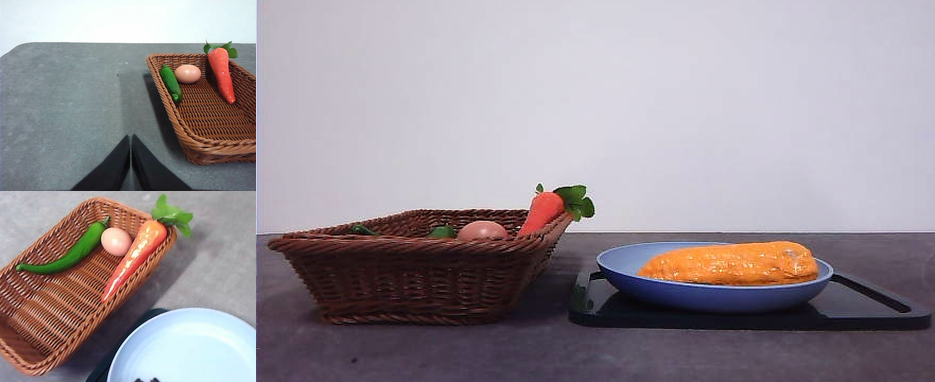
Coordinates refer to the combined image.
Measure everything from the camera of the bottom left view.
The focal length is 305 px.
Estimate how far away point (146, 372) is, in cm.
39.1
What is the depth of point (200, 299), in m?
0.449
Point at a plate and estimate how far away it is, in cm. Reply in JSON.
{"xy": [208, 368], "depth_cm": 37.9}
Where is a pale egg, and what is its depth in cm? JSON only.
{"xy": [116, 241], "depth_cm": 47.4}
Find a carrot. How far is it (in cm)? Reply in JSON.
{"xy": [134, 258], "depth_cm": 43.2}
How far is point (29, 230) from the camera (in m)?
0.614
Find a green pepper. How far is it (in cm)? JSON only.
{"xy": [66, 255], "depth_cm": 49.9}
